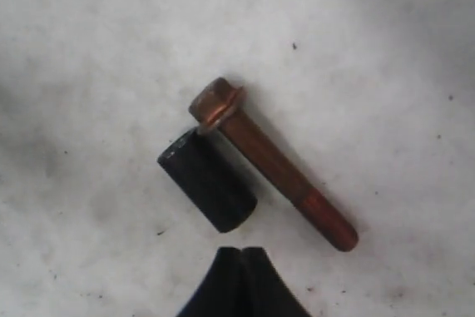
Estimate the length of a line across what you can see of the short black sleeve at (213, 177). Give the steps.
True size ≈ 1.8 cm
Endpoints: (190, 198), (229, 163)
Size in pixels = sqrt((229 - 190)^2 + (198 - 163)^2) = 52 px
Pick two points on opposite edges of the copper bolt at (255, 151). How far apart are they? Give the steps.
True size ≈ 6.4 cm
Endpoints: (205, 88), (319, 232)
Size in pixels = sqrt((319 - 205)^2 + (232 - 88)^2) = 184 px
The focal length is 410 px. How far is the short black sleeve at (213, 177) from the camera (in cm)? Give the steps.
Distance from the camera = focal length * true size / size in pixels = 410 * 1.8 / 52 = 14.2 cm
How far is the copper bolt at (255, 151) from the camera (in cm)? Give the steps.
Distance from the camera = focal length * true size / size in pixels = 410 * 6.4 / 184 = 14.3 cm
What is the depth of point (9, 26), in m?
0.141
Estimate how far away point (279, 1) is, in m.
0.121
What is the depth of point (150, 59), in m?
0.137
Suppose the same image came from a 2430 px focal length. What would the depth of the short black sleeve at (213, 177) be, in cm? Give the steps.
Distance from the camera = focal length * true size / size in pixels = 2430 * 1.8 / 52 = 84.1 cm
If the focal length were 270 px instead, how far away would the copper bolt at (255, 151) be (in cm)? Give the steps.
Distance from the camera = focal length * true size / size in pixels = 270 * 6.4 / 184 = 9.4 cm
